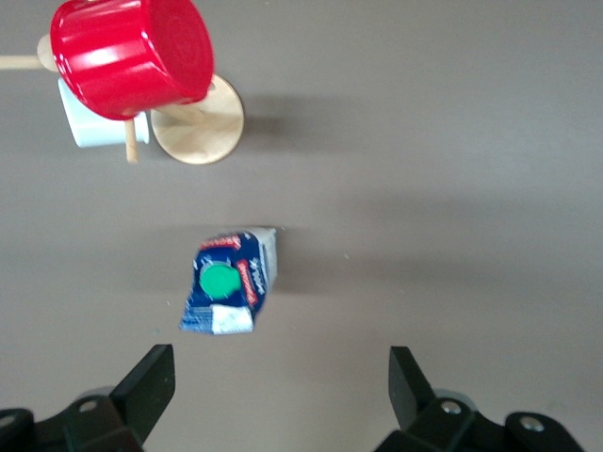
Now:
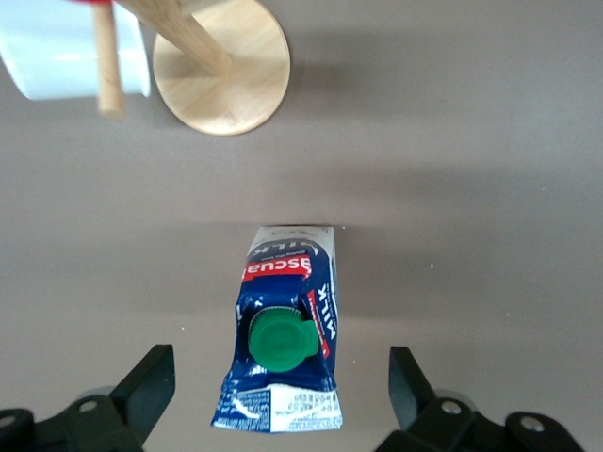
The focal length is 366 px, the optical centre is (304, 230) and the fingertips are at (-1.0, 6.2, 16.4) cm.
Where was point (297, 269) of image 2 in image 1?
[231, 244]
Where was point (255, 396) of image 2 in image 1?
[203, 312]
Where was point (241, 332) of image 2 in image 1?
[196, 276]
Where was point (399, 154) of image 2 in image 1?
[320, 178]
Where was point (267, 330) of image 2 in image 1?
[211, 275]
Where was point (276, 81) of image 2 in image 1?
[234, 128]
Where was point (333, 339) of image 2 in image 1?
[261, 294]
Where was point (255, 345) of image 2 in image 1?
[204, 282]
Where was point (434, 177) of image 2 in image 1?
[346, 194]
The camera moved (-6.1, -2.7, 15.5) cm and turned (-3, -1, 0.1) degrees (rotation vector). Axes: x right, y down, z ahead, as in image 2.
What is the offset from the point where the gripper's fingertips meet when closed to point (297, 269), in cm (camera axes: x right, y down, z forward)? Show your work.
Match in image 1: (231, 244)
Lens distortion: small
Corrected for the turn = (231, 244) rotated by (3, 1, -0.1) degrees = (238, 225)
Shift in x = 238 − 297 = -59 px
Pixels from centre = 238 − 304 = -66 px
Depth = (focal length × move right − pixels from centre × move ahead) / shift = (366 × (-6.1) − (-66) × 15.5) / (-59) = (-2232.6 − (-1023)) / (-59) = -1209.6 / (-59) = 20.5 cm
Right of the camera = (x − centre x) × depth / focal length = (297 − 304) × 20.5 / 366 = -0.4 cm
Down from the camera = (y − centre y) × depth / focal length = (269 − 230) × 20.5 / 366 = 2.2 cm
From the fingertips = (right, down, depth) − fingertips = (-0.4, 2.2, 20.5) − (-1.0, 6.2, 16.4) = (0.6, -4.0, 4.1) cm
Between the fingers? no
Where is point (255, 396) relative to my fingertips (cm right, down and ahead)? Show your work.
Match in image 1: (203, 312)
Lens distortion: small
Corrected for the turn = (203, 312) rotated by (3, 1, -0.1) degrees = (211, 292)
Shift in y = 292 − 396 = -104 px
Pixels from centre = 292 − 230 = 62 px
Depth = (focal length × move down − pixels from centre × move ahead) / shift = (366 × (-2.7) − 62 × 15.5) / (-104) = (-988.2 − 961) / (-104) = -1949.2 / (-104) = 18.7 cm
Right of the camera = (x − centre x) × depth / focal length = (255 − 304) × 18.7 / 366 = -2.5 cm
Down from the camera = (y − centre y) × depth / focal length = (396 − 230) × 18.7 / 366 = 8.5 cm
From the fingertips = (right, down, depth) − fingertips = (-2.5, 8.5, 18.7) − (-1.0, 6.2, 16.4) = (-1.5, 2.3, 2.3) cm
Between the fingers? no
